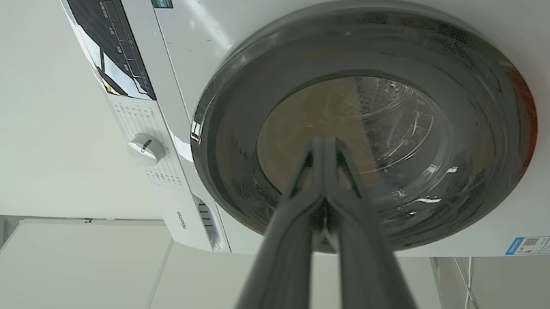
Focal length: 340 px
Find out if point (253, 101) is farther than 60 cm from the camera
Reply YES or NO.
NO
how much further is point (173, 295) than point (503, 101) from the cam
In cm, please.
It's 110.3 cm farther away.
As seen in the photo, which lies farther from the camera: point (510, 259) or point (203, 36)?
Point (510, 259) is more distant.
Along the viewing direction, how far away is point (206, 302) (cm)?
Close to 143.5 cm.
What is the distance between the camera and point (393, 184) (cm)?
59.9 cm, roughly.
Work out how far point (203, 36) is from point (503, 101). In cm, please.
Just about 37.3 cm.
